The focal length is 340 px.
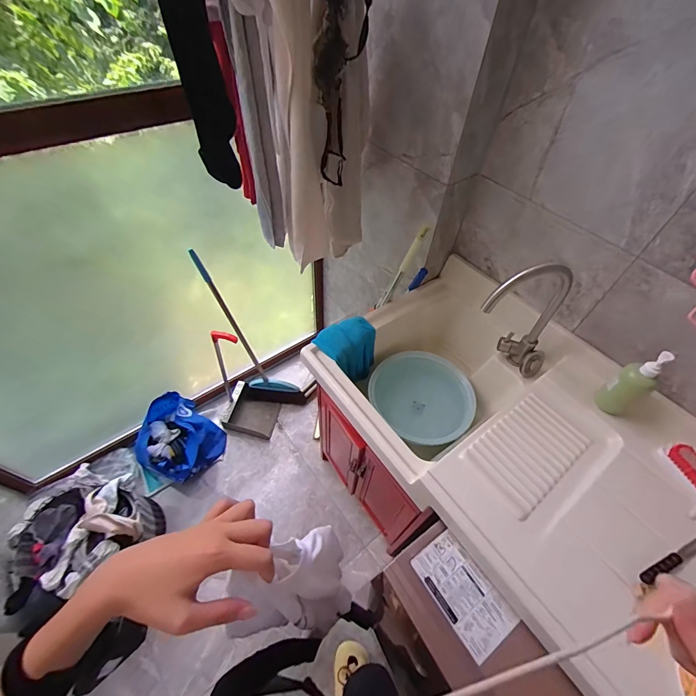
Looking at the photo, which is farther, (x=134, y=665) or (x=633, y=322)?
(x=134, y=665)

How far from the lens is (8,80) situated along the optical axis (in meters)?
1.663

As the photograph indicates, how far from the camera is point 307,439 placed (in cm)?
174.8

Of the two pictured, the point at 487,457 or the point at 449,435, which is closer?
the point at 487,457

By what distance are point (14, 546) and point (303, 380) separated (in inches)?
49.20

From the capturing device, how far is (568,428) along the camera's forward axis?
0.837m

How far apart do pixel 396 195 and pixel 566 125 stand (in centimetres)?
46.3

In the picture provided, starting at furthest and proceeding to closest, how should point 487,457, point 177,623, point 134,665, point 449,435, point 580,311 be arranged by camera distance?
point 134,665, point 449,435, point 580,311, point 487,457, point 177,623

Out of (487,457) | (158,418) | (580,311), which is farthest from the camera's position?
(158,418)

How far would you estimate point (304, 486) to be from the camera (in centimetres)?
159.6

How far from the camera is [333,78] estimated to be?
691mm

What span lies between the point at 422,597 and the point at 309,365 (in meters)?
0.594

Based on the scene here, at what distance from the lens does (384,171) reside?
1.065 metres

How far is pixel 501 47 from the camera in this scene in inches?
27.81

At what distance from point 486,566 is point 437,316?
791 mm

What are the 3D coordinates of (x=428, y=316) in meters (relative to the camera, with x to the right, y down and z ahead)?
(0.288, -0.113, 1.235)

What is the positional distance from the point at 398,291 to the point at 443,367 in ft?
1.077

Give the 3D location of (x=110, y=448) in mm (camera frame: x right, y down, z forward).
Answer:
(-1086, 461, 1573)

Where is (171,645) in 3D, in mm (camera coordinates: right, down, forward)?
(-629, 1060, 1225)

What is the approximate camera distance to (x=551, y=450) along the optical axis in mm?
797

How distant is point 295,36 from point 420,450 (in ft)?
3.200

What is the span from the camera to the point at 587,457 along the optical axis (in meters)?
0.785

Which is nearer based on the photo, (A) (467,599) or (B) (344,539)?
(A) (467,599)
